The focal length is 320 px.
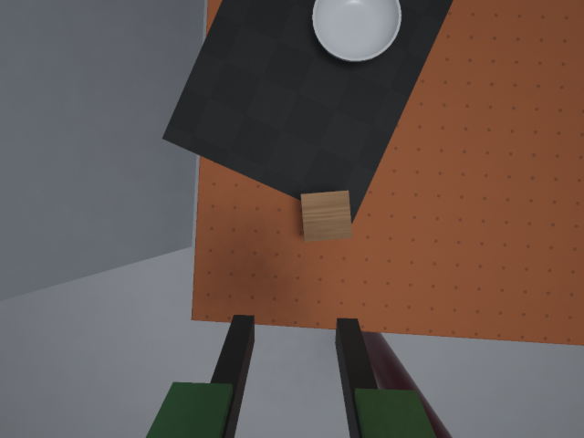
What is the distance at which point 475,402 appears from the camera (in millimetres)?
1323

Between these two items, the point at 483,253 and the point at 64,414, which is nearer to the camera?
the point at 483,253

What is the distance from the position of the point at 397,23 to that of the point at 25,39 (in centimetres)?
57.1

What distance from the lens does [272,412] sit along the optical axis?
4.419 feet

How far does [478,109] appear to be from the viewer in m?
0.406

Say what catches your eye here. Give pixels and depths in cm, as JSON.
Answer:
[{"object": "cube", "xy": [326, 215], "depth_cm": 35.8}, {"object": "bowl", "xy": [356, 26], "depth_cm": 40.4}]

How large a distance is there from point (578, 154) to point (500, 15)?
20.3cm

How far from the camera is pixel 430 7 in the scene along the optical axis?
15.95 inches

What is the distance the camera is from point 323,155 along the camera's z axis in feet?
1.348

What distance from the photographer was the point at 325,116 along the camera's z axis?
410mm

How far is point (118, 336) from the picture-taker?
1.362 metres

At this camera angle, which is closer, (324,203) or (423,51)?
(324,203)

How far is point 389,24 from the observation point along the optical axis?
394mm

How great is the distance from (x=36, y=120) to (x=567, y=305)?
84.4 centimetres

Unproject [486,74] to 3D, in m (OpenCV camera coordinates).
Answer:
(0.250, -0.185, 0.405)

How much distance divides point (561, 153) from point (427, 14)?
24.8cm

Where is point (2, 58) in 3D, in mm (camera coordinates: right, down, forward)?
(-431, -238, 470)

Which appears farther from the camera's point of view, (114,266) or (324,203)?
(114,266)
